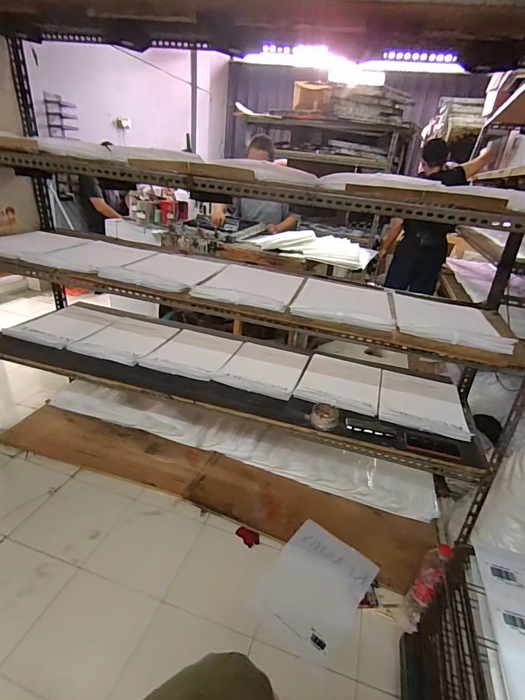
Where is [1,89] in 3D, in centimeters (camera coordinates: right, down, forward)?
(-109.8, -109.6, 159.3)

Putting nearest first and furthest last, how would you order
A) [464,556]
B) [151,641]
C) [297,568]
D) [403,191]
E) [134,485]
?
1. [464,556]
2. [403,191]
3. [151,641]
4. [297,568]
5. [134,485]

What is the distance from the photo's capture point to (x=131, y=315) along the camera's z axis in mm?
2062

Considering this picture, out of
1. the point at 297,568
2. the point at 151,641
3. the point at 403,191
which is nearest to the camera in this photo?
the point at 403,191

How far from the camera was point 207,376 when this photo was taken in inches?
58.04

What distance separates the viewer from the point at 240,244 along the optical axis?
87.09 inches

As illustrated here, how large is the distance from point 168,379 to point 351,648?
1.066m

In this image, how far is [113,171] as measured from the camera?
113.2cm

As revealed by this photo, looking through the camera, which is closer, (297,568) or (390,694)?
(390,694)

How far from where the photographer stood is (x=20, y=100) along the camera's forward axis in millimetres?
1696

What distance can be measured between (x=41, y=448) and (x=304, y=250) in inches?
65.70

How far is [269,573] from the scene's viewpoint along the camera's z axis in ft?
4.185

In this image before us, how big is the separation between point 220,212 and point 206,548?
2.075 m

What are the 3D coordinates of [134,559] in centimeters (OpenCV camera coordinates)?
(-44.0, 72.3, 128.3)

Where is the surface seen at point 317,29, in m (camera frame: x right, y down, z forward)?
(0.173, -1.007, 1.177)

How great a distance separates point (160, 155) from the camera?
3.765 ft

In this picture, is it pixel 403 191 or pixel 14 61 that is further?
pixel 14 61

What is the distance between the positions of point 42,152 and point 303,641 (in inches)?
68.36

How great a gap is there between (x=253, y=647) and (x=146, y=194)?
2.602 meters

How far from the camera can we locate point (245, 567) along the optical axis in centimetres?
129.4

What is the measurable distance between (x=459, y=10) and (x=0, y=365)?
2.745 meters

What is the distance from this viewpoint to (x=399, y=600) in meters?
1.223

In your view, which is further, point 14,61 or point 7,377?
point 7,377
